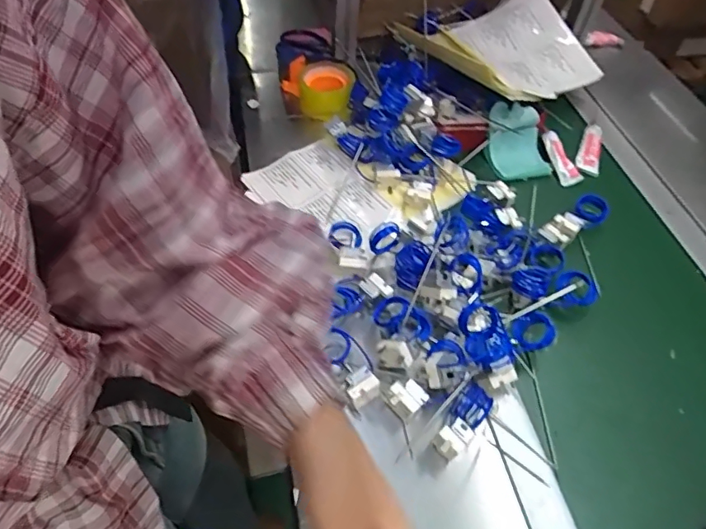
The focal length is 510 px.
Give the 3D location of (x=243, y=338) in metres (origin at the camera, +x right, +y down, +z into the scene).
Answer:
(-0.064, 0.043, 0.300)

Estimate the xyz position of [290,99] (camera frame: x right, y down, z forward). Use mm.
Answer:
(-111, -294, 911)

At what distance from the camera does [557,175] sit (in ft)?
2.784

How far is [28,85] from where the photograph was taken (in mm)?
228

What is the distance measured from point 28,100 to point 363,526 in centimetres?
26.4

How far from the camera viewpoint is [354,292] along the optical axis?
63.9cm

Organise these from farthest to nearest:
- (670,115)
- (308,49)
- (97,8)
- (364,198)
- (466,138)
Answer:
1. (670,115)
2. (308,49)
3. (466,138)
4. (364,198)
5. (97,8)

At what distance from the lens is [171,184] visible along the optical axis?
11.01 inches

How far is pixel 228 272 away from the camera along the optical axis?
0.301m

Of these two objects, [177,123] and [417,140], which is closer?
[177,123]

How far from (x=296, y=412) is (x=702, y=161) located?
131.5 centimetres

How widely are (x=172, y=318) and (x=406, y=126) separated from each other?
1.972 feet

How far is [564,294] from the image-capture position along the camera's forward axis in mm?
648

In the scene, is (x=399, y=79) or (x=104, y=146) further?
(x=399, y=79)

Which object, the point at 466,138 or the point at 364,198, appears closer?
the point at 364,198

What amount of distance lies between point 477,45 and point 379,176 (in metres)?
0.388

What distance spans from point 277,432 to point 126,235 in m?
0.144

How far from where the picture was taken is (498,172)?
84.4 cm

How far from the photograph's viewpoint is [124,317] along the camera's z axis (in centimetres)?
29.6

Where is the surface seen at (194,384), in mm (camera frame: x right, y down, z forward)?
(-99, 75, 320)

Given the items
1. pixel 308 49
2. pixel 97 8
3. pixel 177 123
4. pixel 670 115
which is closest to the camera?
pixel 97 8

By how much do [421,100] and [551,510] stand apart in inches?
22.69

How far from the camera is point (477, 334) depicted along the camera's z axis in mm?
597
